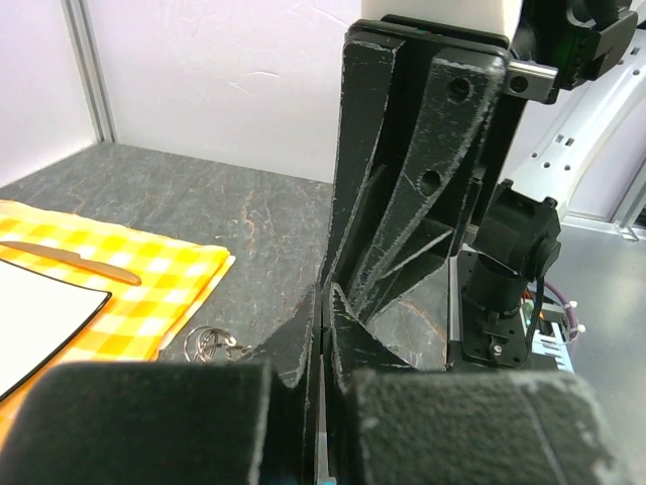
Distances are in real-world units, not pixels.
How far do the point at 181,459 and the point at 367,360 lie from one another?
0.056 meters

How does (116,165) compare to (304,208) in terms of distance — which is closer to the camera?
(304,208)

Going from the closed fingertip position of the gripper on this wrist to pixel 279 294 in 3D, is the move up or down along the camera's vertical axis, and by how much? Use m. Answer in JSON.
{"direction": "down", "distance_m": 0.042}

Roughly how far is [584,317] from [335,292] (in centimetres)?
47.3

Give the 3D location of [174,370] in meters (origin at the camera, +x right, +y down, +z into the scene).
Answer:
(-0.013, 0.011, 0.033)

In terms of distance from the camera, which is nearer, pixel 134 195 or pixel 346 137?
pixel 346 137

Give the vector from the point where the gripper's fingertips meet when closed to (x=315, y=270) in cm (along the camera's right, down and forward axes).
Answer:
(-1.6, 1.6, 36.9)

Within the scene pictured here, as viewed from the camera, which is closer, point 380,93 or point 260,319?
point 380,93

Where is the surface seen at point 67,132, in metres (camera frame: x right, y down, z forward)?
(-0.506, -0.214, 0.757)

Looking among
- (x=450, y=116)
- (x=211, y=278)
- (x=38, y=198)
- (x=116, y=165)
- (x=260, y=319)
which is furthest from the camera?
(x=116, y=165)

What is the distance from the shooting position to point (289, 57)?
675 millimetres

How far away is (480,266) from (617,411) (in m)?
0.186

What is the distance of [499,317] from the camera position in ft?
1.499

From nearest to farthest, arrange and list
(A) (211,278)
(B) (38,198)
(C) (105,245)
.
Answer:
1. (A) (211,278)
2. (C) (105,245)
3. (B) (38,198)

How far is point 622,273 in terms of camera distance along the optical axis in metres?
0.566

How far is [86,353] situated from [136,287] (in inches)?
3.91

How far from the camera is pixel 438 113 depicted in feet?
0.436

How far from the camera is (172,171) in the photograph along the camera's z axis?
2.356ft

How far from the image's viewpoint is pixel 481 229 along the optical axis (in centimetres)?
40.7

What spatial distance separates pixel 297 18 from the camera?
2.101ft

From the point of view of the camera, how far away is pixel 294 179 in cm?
73.2

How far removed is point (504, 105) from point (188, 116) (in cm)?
73.9

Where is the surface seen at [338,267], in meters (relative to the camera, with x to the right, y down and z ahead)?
(0.004, 0.009, 0.159)

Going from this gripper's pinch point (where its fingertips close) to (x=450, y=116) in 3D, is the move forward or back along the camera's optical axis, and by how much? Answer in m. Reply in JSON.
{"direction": "back", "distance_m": 0.018}

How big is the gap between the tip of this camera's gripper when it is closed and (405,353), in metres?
0.297

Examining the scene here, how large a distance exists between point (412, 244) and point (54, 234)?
1.759ft

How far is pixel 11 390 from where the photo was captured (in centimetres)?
32.6
